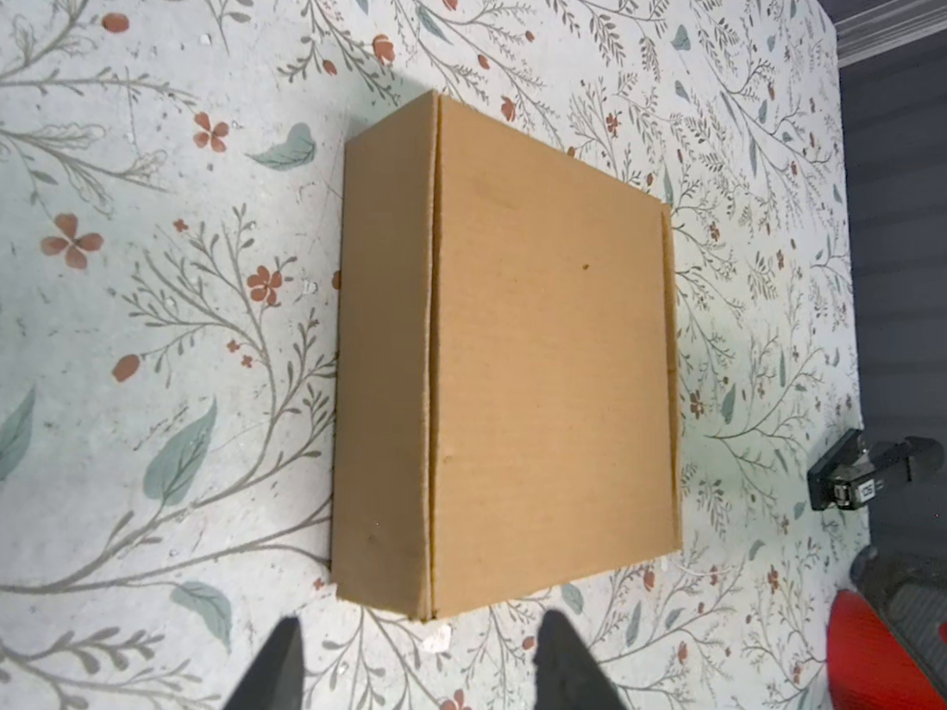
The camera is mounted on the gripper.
side shift to align with the box located at (507,317) - Right: 3.0 cm.
gripper approach distance the box located at (507,317) - 11.1 cm.
